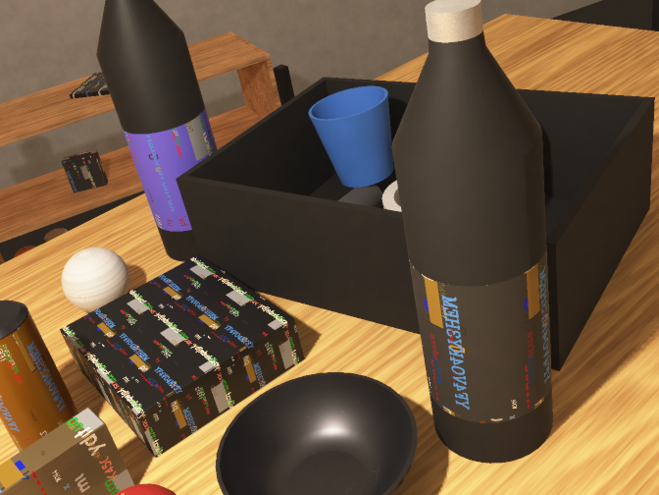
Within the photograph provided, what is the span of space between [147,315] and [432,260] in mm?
325

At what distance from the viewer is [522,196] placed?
1.416ft

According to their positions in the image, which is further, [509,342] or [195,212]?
[195,212]

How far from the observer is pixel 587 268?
0.62 meters

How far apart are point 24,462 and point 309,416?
0.20 metres

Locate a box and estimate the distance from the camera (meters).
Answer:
[182,351], 0.634 meters

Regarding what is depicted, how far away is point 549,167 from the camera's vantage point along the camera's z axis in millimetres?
799

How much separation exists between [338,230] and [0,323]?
0.900ft

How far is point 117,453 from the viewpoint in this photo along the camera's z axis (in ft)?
1.83

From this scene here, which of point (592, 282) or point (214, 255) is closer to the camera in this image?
point (592, 282)

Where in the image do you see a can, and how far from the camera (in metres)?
(16, 370), 0.564 metres

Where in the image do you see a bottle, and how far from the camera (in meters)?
(477, 243), 0.440 meters

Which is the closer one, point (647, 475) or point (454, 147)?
point (454, 147)

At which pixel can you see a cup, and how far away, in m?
[356,134], 0.769 m

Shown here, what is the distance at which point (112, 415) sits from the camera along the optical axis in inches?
25.80

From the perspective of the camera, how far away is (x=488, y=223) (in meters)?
0.43

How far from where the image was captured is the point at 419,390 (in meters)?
0.61

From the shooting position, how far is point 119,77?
29.03 inches

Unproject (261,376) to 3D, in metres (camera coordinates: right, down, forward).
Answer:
(-0.057, 0.109, 0.644)

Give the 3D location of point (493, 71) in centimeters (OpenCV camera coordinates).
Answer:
(9.0, -9.6, 41.7)

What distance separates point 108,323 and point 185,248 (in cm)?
16.8
